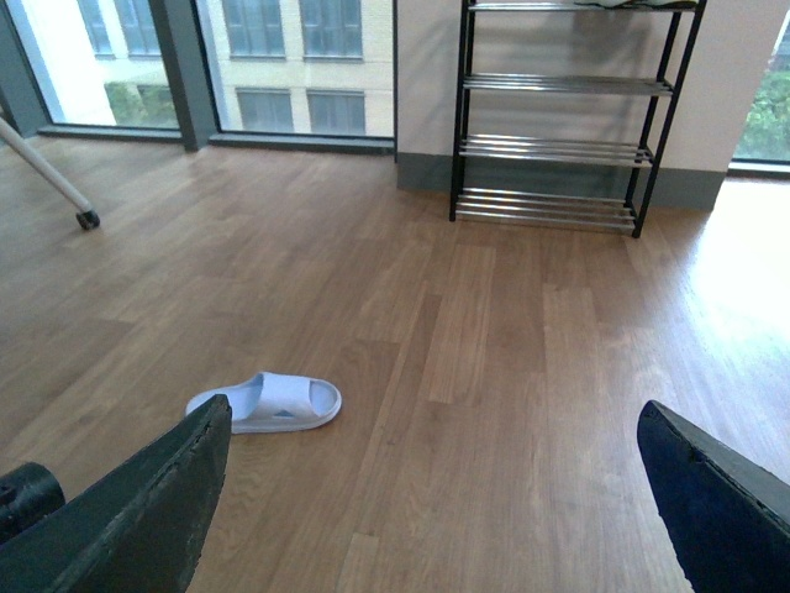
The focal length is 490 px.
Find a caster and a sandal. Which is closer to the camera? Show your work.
Caster: pixel (85, 219), depth: about 139.6 cm
Sandal: pixel (268, 403), depth: about 70.9 cm
Comparison: 70.9 < 139.6
Answer: sandal
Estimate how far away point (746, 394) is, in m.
0.809
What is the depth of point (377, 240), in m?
1.310
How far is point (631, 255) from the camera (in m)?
1.230
